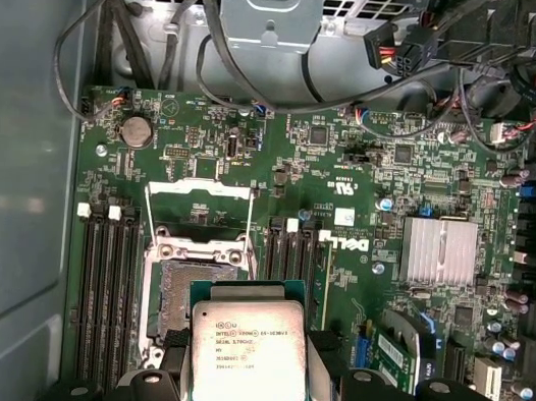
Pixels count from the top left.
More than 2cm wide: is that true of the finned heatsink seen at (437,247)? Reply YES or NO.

YES

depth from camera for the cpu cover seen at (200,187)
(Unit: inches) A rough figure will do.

The depth is 11in.

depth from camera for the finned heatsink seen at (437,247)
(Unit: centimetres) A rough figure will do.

The camera is 26cm from the finned heatsink seen at (437,247).

